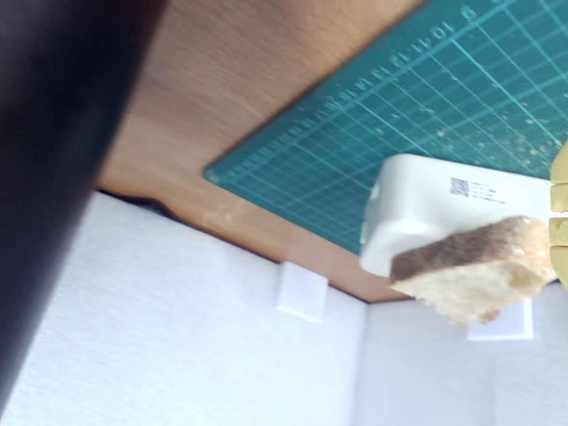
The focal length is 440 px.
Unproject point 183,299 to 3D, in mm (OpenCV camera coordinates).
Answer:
(-119, 102, 527)

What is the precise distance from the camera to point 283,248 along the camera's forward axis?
0.576m

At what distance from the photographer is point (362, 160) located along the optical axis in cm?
35.0

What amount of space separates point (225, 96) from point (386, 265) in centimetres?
18.7

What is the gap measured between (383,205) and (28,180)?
0.245 meters

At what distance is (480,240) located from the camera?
0.885 ft

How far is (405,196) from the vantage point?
309 millimetres

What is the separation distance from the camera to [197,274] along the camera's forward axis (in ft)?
1.794

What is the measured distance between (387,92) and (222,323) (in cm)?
37.2

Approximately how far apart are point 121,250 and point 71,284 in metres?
0.061

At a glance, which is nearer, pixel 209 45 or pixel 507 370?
pixel 209 45

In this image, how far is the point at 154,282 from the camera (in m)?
0.514

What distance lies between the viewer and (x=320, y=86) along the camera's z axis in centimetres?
28.8

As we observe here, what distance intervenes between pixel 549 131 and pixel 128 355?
440mm

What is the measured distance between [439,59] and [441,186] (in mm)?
98

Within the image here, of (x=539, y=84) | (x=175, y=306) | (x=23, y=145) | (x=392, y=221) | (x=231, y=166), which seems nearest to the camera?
(x=23, y=145)

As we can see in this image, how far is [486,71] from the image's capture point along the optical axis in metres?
0.245

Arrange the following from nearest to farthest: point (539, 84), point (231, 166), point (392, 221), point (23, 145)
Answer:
point (23, 145)
point (539, 84)
point (392, 221)
point (231, 166)

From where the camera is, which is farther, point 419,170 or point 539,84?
point 419,170

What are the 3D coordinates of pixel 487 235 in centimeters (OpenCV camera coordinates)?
(12.5, 1.4, 26.5)

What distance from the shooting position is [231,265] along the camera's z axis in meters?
0.577

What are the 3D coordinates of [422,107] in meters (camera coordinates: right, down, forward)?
(0.089, -0.068, 0.283)

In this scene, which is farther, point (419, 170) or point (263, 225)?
point (263, 225)
